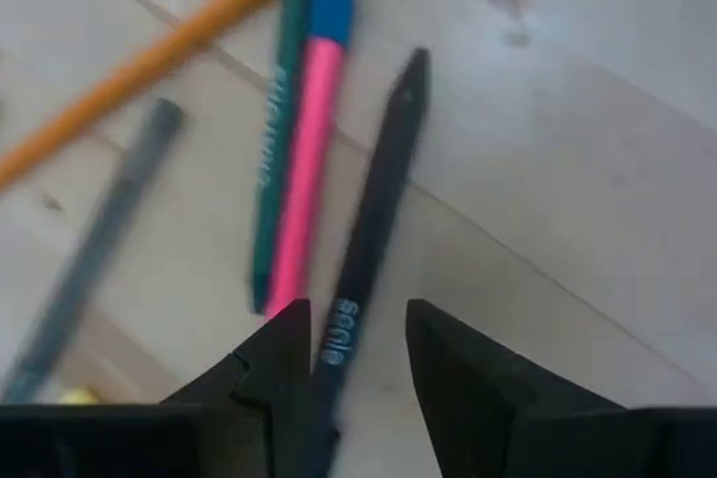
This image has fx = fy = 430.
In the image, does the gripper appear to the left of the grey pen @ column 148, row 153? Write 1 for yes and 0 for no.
0

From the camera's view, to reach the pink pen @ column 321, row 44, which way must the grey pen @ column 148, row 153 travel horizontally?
Right.

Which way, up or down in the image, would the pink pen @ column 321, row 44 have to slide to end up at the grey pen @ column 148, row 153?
Down.

